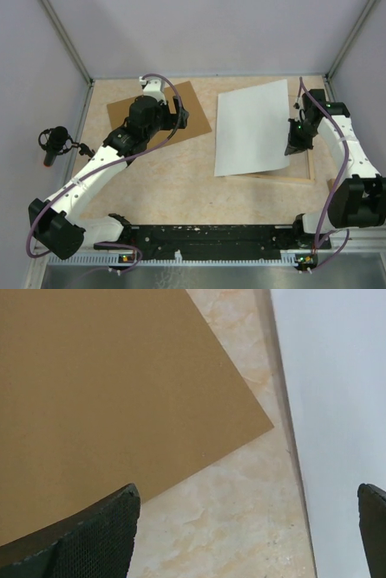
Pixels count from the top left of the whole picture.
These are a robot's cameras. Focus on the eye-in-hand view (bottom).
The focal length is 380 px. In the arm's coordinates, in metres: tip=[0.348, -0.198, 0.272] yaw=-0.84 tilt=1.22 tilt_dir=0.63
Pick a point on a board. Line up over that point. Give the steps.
Board: pixel (23, 386)
Going straight down, the gripper lands at: (181, 543)
Offset right in the picture ≈ -0.170 m
Offset up in the picture ≈ 0.151 m
Picture right, in the arm's axes = (cos(yaw), sin(yaw)) = (cos(-0.84), sin(-0.84)) = (0.667, -0.745)
Picture up, in the arm's axes = (-sin(yaw), cos(yaw)) = (0.745, 0.667)
Move = offset right × picture right + offset up × picture up = -0.170 × (0.667, -0.745) + 0.151 × (0.745, 0.667) = (-0.001, 0.227) m
New position = tip + move = (0.348, -0.198) + (-0.001, 0.227) = (0.347, 0.029) m
Length of the move = √((-0.001)² + 0.227²) = 0.227 m
Lined up before the move (within 0.02 m)? 0.227 ≥ 0.02, so no
